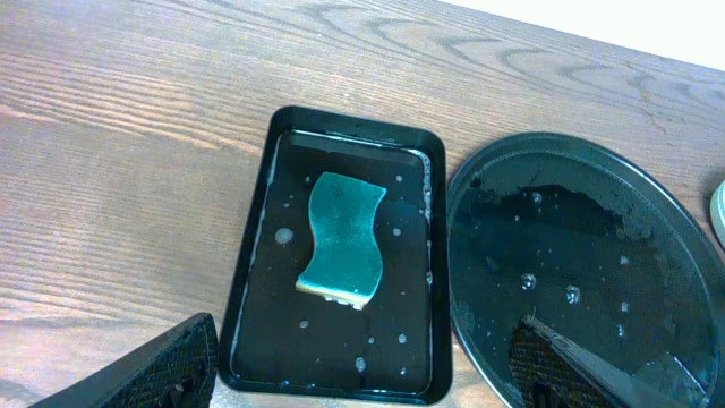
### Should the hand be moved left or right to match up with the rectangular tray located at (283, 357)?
left

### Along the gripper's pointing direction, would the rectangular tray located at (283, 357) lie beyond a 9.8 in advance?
no

